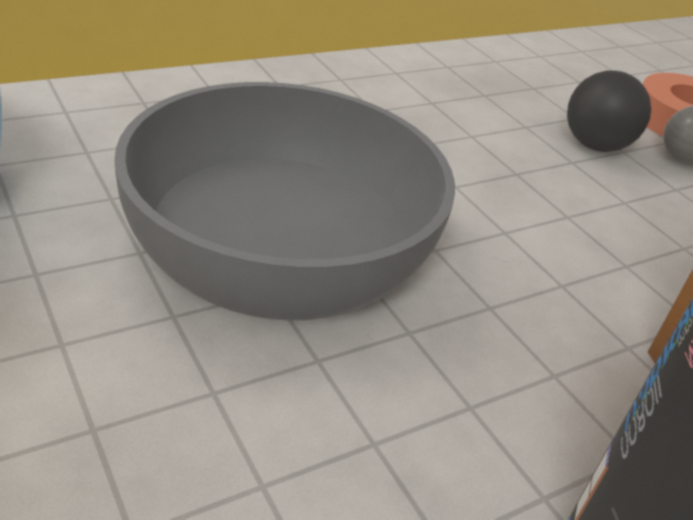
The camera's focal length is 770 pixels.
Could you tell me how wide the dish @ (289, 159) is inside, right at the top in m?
0.134
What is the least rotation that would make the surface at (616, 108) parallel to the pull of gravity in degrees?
29
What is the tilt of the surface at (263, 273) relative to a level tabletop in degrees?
87
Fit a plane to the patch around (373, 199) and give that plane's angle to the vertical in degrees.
90
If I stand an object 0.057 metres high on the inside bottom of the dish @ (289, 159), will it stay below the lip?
no
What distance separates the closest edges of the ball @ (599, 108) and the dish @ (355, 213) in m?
0.121
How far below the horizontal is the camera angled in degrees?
38
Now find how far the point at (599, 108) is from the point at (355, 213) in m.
0.161
